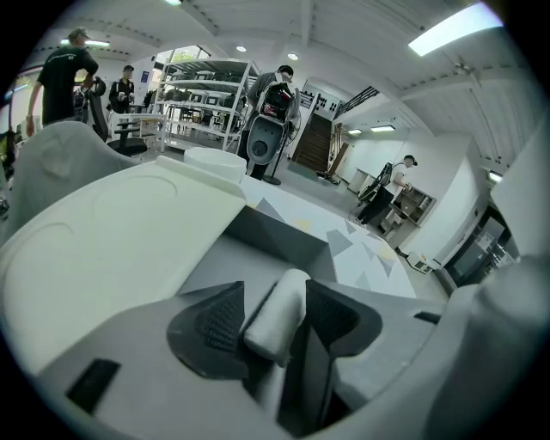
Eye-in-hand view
depth order pixel (x=363, y=184) vs pixel (x=286, y=186) - farther	pixel (x=363, y=184)
lens-to-pixel (x=380, y=179) distance (cm)	200
viewer distance to pixel (x=172, y=208) (cm)	10
distance camera to pixel (x=204, y=159) (cm)	16
depth reading for pixel (x=379, y=164) (cm)	354
pixel (x=333, y=167) distance from viewpoint (cm)	407
range pixel (x=363, y=184) to pixel (x=379, y=164) (cm)	94
